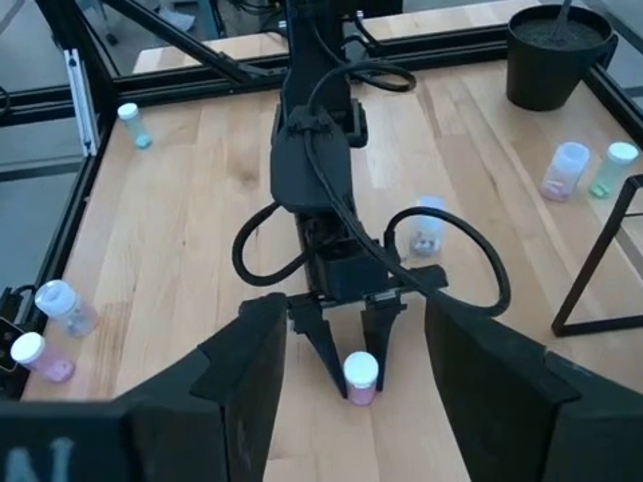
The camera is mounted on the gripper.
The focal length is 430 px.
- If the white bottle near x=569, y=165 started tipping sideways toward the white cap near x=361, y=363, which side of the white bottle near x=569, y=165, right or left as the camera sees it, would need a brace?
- Left.
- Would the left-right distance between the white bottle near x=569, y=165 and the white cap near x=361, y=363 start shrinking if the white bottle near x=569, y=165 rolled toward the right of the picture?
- No.
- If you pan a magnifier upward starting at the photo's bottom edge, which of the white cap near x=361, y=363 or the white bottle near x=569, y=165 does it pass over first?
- The white cap.
